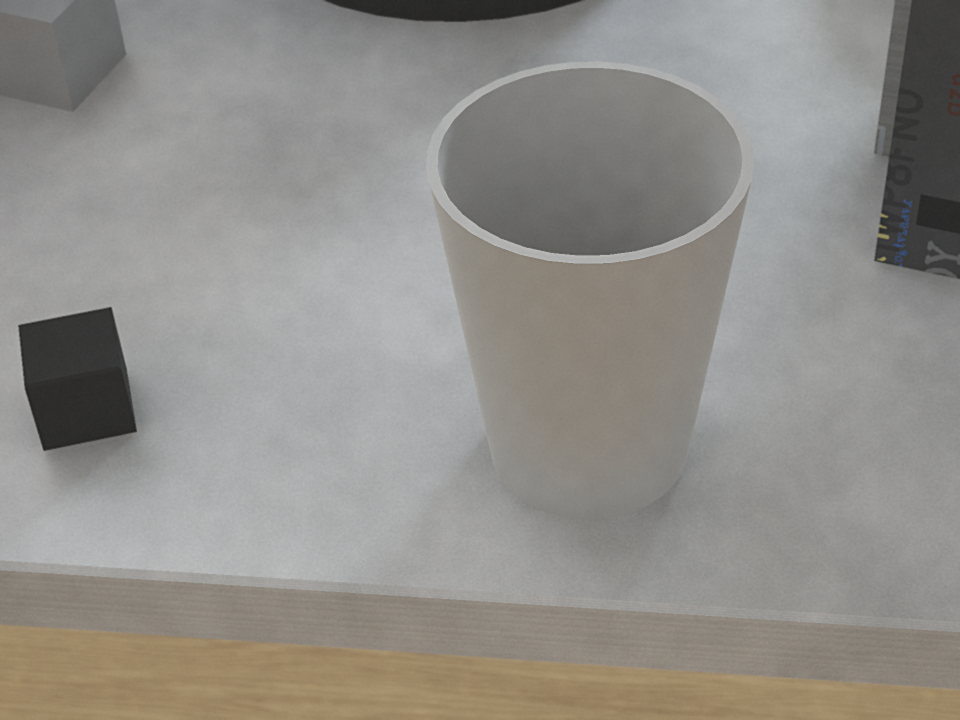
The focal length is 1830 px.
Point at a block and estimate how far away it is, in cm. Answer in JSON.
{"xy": [76, 378], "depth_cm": 54.0}
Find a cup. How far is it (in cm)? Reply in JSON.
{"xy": [590, 325], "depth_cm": 46.2}
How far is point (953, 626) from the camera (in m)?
0.498
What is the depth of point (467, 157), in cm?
49.9
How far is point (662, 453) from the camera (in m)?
0.516
